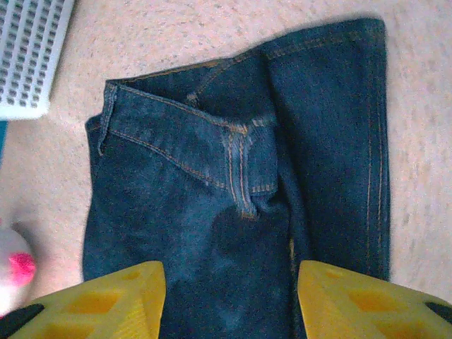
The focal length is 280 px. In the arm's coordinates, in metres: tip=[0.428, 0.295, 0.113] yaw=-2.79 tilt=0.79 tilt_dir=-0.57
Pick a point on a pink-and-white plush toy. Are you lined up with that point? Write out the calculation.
Pink-and-white plush toy: pixel (18, 268)
Spot straight below the gripper: (298, 249)
Gap right in the image ≈ -0.337 m
Gap up in the image ≈ -0.042 m
Image right, in the arm's axes = (cos(yaw), sin(yaw)) = (cos(-2.79), sin(-2.79)) = (-0.939, -0.344)
Image up, in the arm's axes = (-sin(yaw), cos(yaw)) = (0.344, -0.939)
Move = gap right × image right + gap up × image up = -0.337 × (-0.939, -0.344) + (-0.042) × (0.344, -0.939) = (0.302, 0.155) m
Target = tip + move = (0.428, 0.295) + (0.302, 0.155) = (0.730, 0.450) m
Distance to move = √(0.302² + 0.155²) = 0.339 m
Lined up (within 0.02 m)? 0.339 ≥ 0.02, so no
